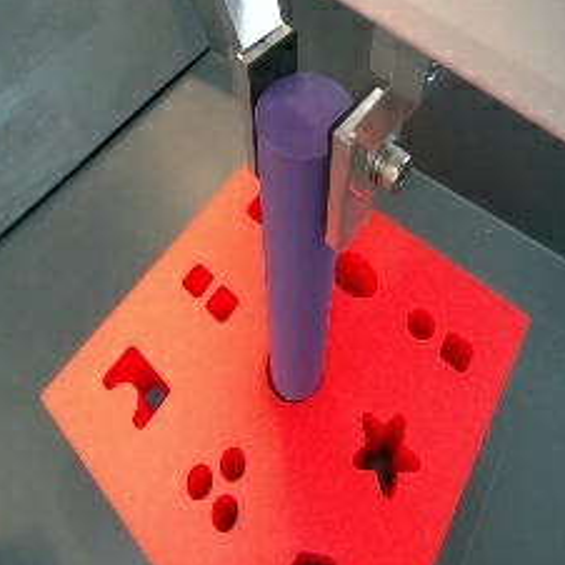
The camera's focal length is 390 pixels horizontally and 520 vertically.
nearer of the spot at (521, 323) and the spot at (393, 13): The spot at (393, 13).
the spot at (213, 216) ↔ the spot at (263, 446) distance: 142 millimetres.
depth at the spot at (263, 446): 230 millimetres.
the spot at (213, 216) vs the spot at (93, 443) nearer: The spot at (93, 443).
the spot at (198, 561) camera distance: 206 millimetres.
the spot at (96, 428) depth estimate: 240 millimetres.
